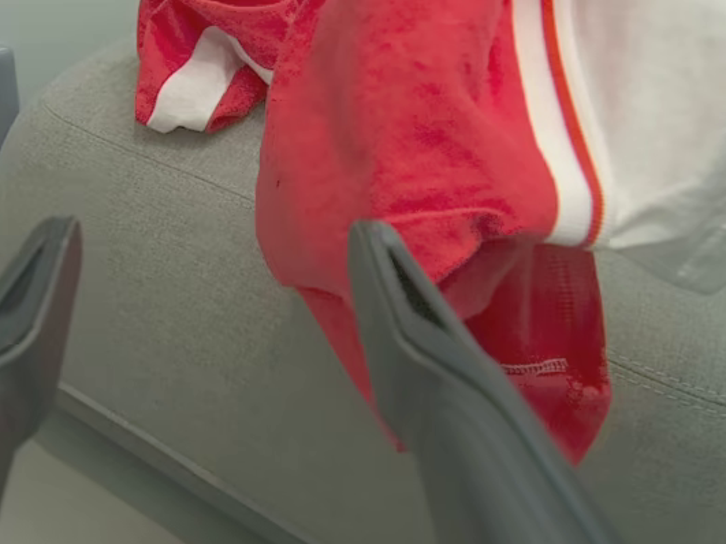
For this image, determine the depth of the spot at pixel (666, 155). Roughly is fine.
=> Approx. 18cm.
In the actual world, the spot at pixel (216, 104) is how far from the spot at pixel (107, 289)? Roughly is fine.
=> Approx. 14cm.
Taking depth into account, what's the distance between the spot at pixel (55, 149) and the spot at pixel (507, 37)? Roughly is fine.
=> Approx. 33cm.
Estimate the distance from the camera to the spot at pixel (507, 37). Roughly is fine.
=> Approx. 19cm.
